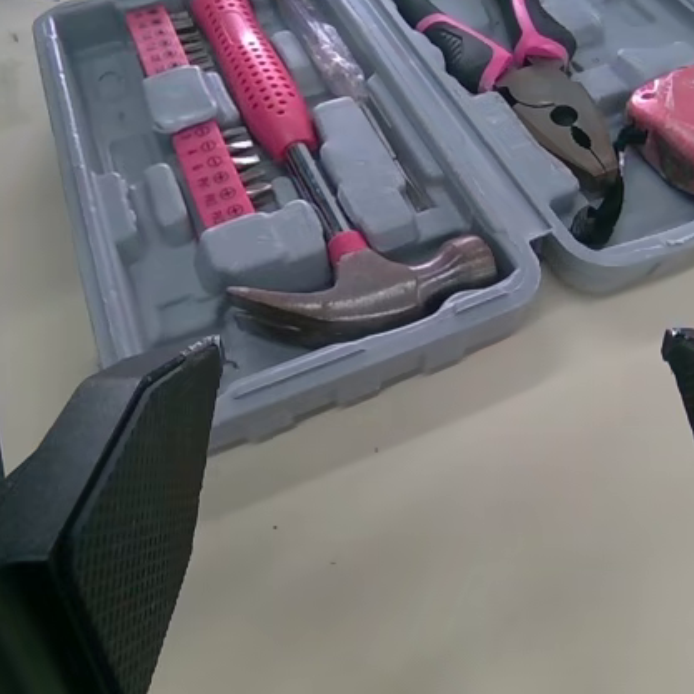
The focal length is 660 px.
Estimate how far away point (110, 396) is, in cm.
7.4
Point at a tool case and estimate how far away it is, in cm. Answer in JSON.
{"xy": [648, 12], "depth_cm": 27.0}
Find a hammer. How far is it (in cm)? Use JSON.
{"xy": [376, 295], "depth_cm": 18.3}
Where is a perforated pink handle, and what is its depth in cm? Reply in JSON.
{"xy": [270, 102], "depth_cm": 22.7}
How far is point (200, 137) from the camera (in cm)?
21.9
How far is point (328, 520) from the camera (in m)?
0.161
